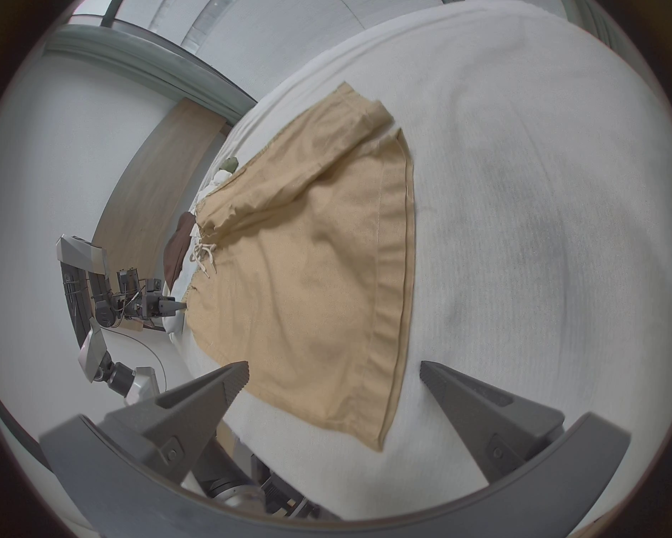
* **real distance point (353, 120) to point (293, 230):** 13.8 centimeters
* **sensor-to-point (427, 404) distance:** 8.3 centimeters
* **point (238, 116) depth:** 99.6 centimeters
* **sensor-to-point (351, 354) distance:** 11.7 centimeters
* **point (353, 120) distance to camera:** 16.7 centimeters
